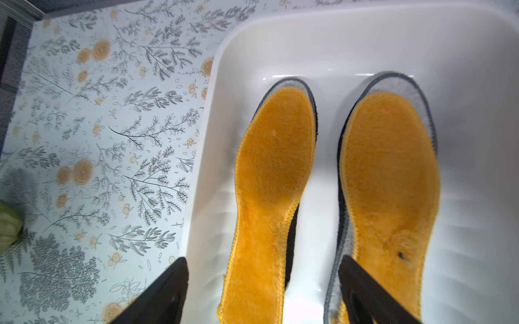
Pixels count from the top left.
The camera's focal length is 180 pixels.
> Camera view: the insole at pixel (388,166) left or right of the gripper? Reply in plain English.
The insole at pixel (388,166) lies to the gripper's right.
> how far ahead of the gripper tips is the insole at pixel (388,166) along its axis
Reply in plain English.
The insole at pixel (388,166) lies ahead of the gripper tips, along the gripper axis, by 8.4 cm.
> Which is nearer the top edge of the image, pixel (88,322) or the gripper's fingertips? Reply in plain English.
The gripper's fingertips are closer to the top edge than pixel (88,322).
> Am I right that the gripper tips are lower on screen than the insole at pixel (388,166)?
Yes.
